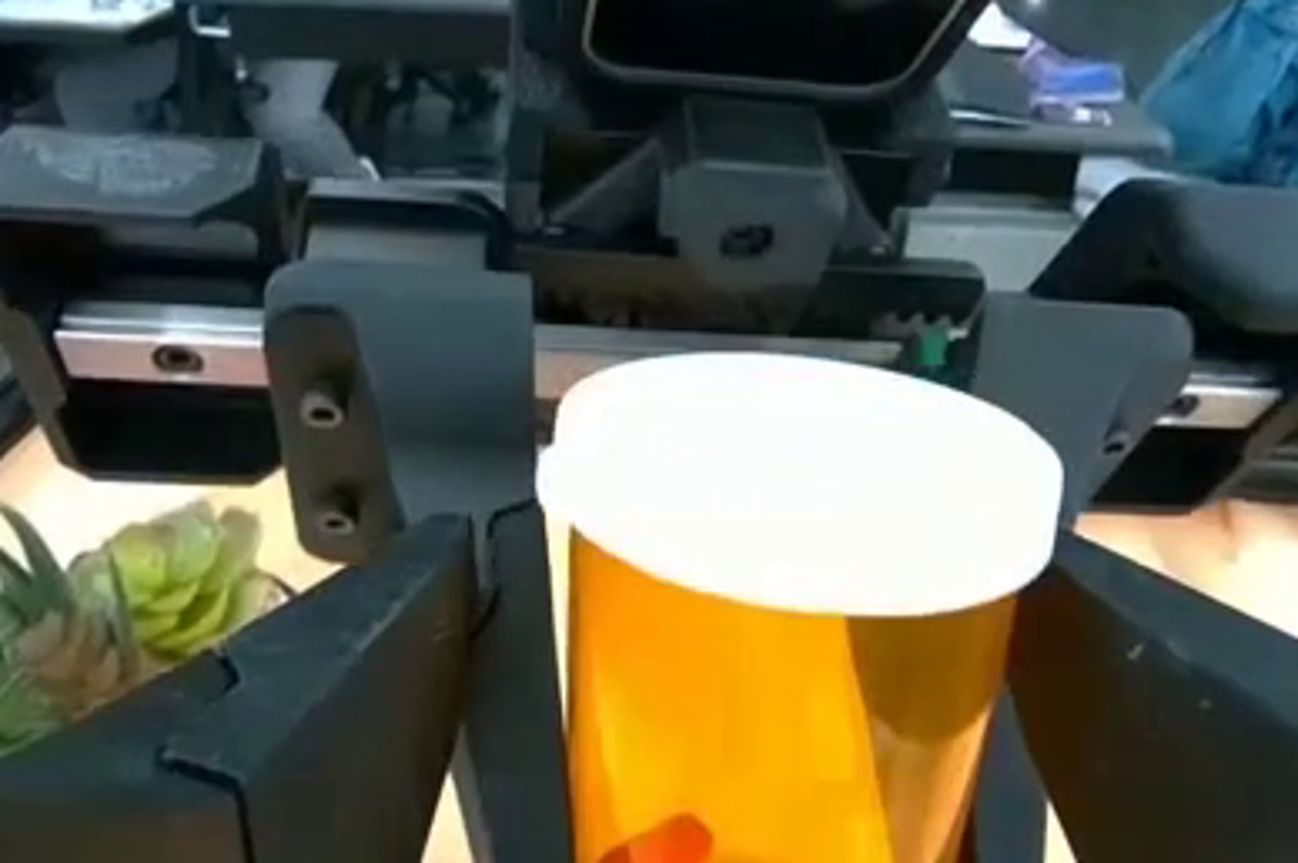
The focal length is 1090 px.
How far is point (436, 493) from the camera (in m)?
0.121
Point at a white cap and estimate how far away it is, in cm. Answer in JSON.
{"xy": [807, 483], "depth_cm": 9.1}
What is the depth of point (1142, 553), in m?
0.465
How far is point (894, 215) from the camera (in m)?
0.156
